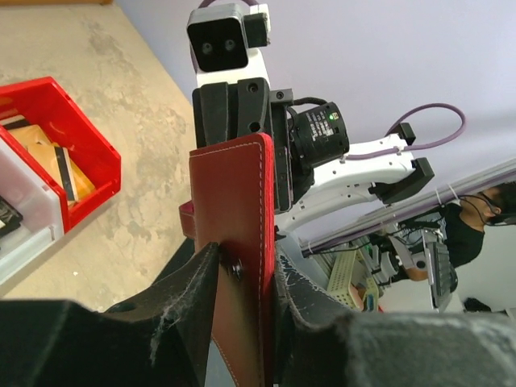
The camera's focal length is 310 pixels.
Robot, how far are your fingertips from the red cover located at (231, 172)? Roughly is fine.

About 0.04 metres from the red cover located at (231, 172).

